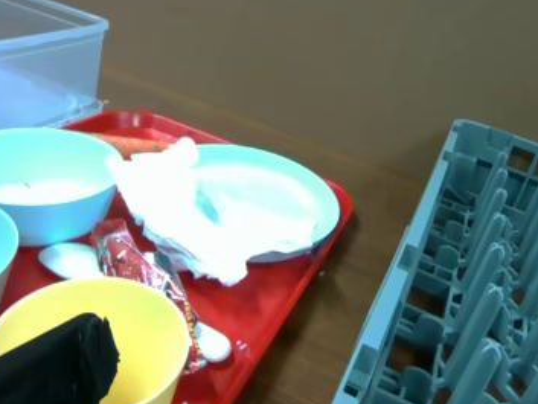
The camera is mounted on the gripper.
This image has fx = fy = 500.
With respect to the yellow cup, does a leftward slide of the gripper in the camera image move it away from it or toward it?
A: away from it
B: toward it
B

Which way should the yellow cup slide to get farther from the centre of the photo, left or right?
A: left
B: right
A

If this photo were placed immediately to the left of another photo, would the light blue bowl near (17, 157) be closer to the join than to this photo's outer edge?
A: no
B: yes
A

